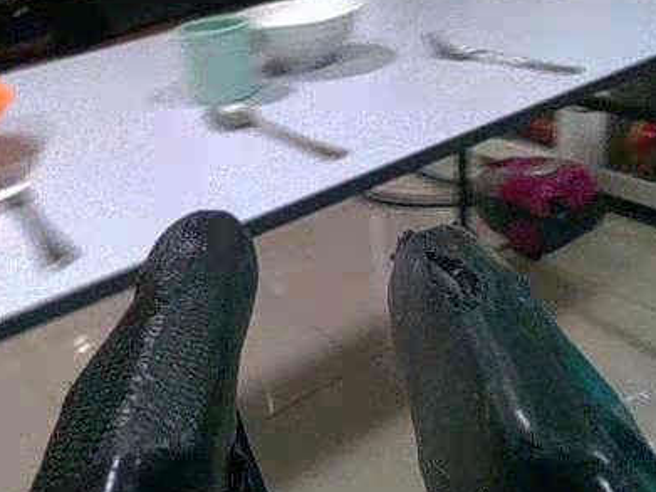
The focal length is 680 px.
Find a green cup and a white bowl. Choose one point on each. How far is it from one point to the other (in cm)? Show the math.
Green cup: pixel (218, 44), depth ≈ 64.7 cm
White bowl: pixel (304, 31), depth ≈ 70.7 cm
Offset across the image ≈ 8.9 cm
Depth offset = 70.7 - 64.7 = 6.0 cm
Distance = sqrt(offset across the image^2 + depth offset^2) = sqrt(8.9^2 + 6.0^2) = 10.7 cm
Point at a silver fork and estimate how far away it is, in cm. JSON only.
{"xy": [480, 56], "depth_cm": 70.3}
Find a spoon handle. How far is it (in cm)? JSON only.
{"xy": [319, 148], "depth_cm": 53.5}
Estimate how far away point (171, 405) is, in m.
0.06
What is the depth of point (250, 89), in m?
0.68
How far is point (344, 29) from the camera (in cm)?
72.2
